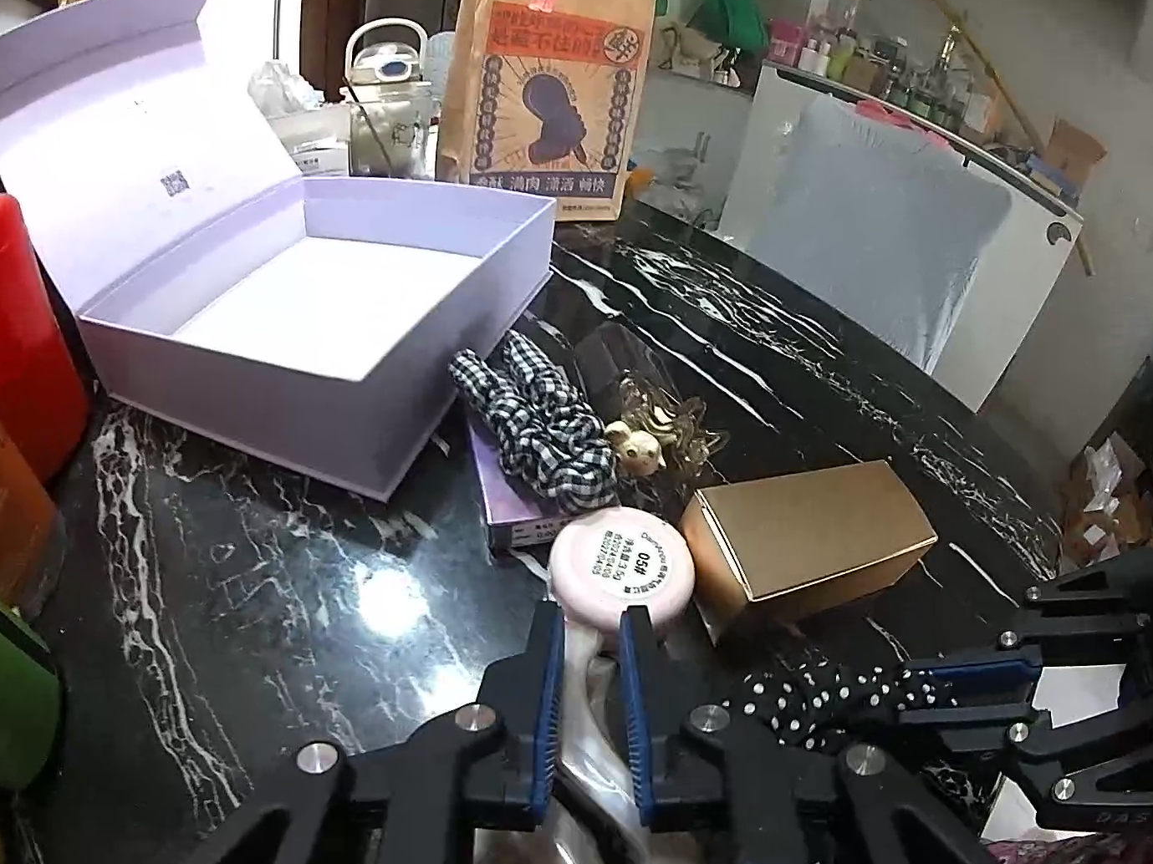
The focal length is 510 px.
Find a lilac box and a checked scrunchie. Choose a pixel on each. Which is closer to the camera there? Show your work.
Lilac box: pixel (284, 314), depth ≈ 26.9 cm
Checked scrunchie: pixel (548, 435), depth ≈ 17.6 cm
Compare the depths: 17.6 < 26.9
Closer to the camera: checked scrunchie
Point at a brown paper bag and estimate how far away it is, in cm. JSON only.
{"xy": [548, 65], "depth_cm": 29.9}
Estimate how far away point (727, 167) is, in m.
1.88
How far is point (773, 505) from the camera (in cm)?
17.0
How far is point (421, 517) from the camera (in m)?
0.19
